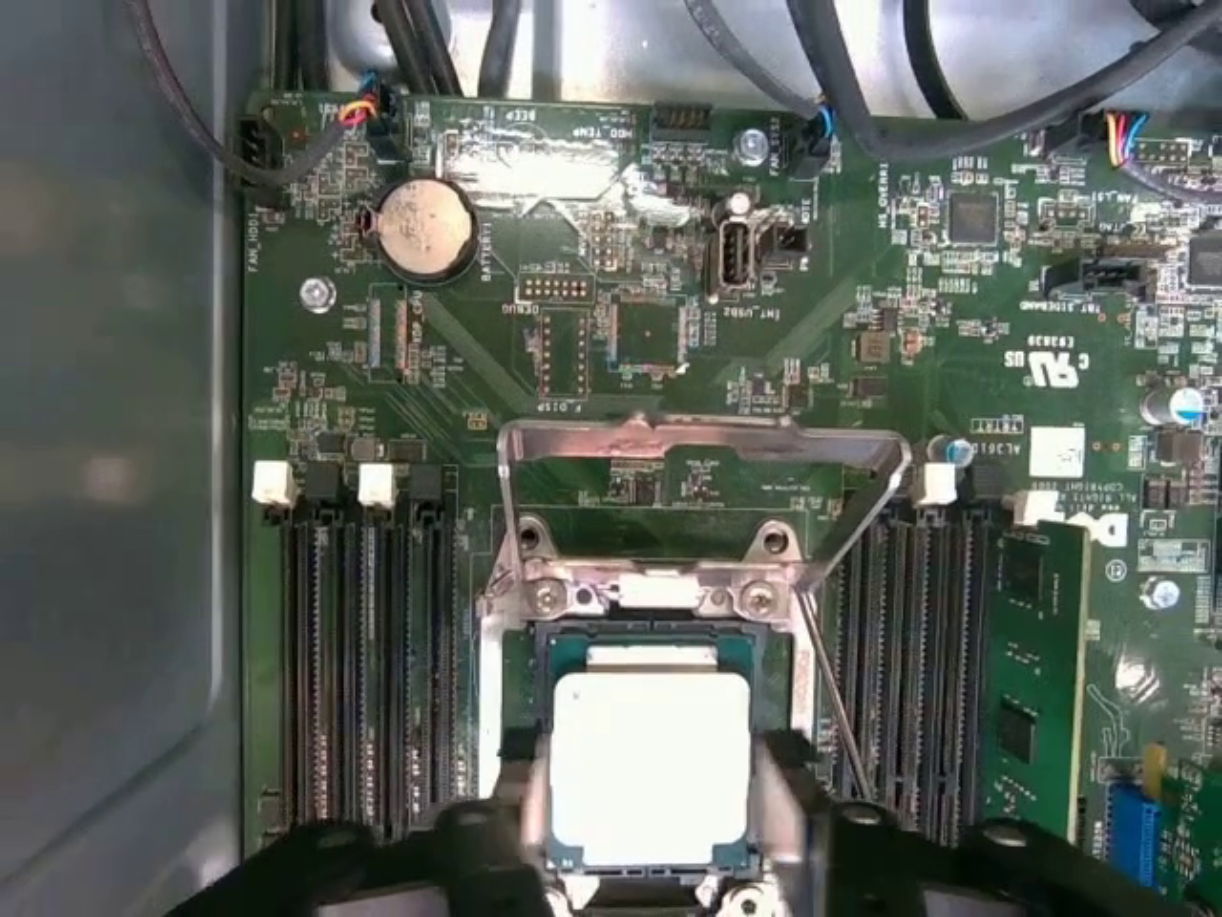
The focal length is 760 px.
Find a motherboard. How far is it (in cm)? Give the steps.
Position in the image: (608, 381)
Edges: (720, 870), (749, 112)
Apparent size = sqrt((749 - 720)^2 + (870 - 112)^2) = 759 px
Actual size: about 17.0 cm
Distance from the camera = focal length * actual size / apparent size = 760 * 17.0 / 759 = 17.0 cm
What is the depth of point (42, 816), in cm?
10.9
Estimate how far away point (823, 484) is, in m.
0.173
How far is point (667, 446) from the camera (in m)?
0.169
